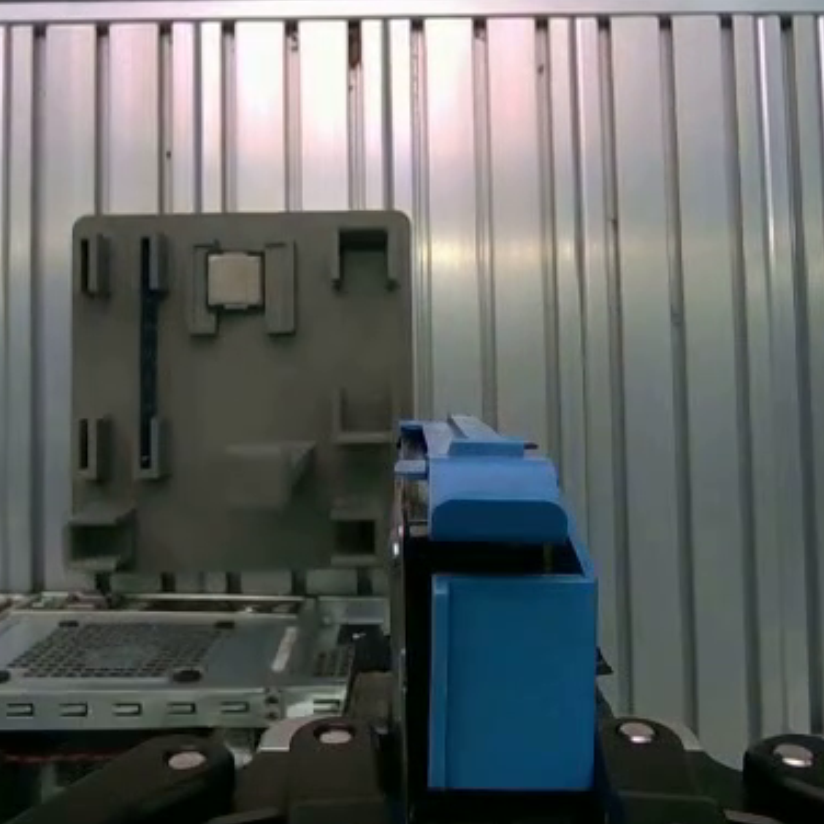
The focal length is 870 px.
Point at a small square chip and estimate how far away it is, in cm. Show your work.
Pixel: (237, 279)
Edge pixels: (235, 253), (235, 310)
Span in pixels = 310 - 253 = 57 px
Actual span ≈ 3.5 cm
Distance = focal length × actual span / span in pixels = 870 × 3.5 / 57 = 53.4 cm
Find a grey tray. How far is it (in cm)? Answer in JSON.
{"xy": [246, 384], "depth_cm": 53.1}
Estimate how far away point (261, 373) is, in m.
0.531
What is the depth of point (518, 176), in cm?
55.1
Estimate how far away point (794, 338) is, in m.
0.548
